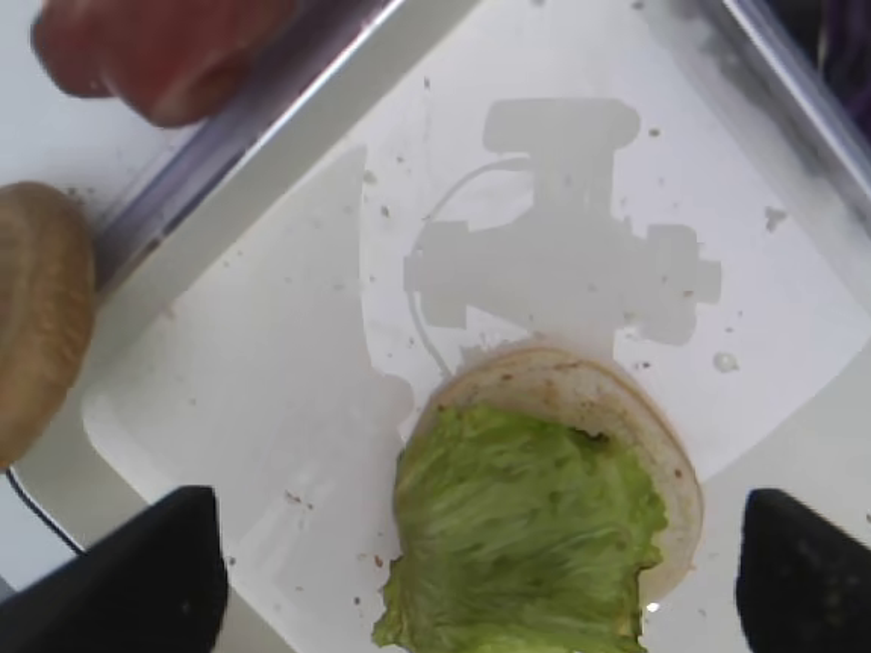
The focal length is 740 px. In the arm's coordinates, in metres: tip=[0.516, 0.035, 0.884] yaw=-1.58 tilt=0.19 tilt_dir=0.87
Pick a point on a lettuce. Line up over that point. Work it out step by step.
Lettuce: pixel (530, 518)
Going straight down, the gripper lands at: (528, 373)
Offset right in the image ≈ 0.004 m
Offset up in the image ≈ -0.032 m
Image right, in the arm's axes = (cos(yaw), sin(yaw)) = (cos(-1.58), sin(-1.58)) = (-0.009, -1.000)
Image up, in the arm's axes = (-sin(yaw), cos(yaw)) = (1.000, -0.009)
Move = offset right × image right + offset up × image up = 0.004 × (-0.009, -1.000) + (-0.032) × (1.000, -0.009) = (-0.032, -0.004) m
Target = tip + move = (0.516, 0.035) + (-0.032, -0.004) = (0.484, 0.031) m
Length of the move = √((-0.032)² + (-0.004)²) = 0.032 m
Lined up already (within 0.02 m)? 0.032 ≥ 0.02, so no
